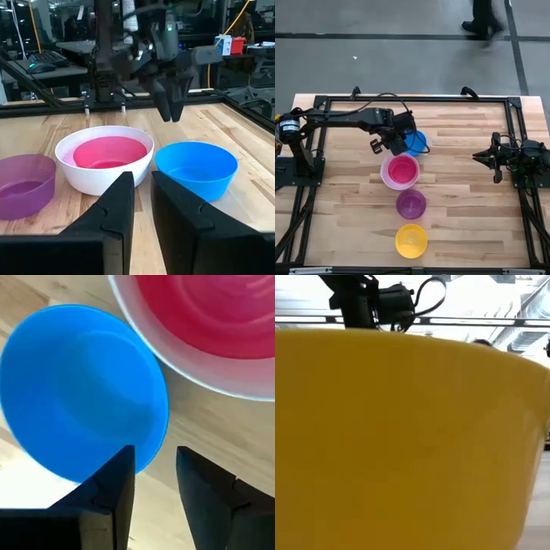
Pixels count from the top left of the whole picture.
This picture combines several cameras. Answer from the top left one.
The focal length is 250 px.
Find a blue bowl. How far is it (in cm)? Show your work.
Location: (195, 168)
Edges: (168, 144), (229, 184)
Span in pixels = √((229 − 168)² + (184 − 144)²) = 73 px
Physical span ≈ 11.4 cm
Depth = focal length × physical span / span in pixels = 250 × 11.4 / 73 = 39.0 cm
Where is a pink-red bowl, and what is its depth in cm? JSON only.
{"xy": [110, 151], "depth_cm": 46.0}
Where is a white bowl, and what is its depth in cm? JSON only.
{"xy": [101, 179], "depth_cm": 33.2}
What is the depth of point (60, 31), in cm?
334.8
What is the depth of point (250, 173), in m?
0.411
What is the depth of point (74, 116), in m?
0.729
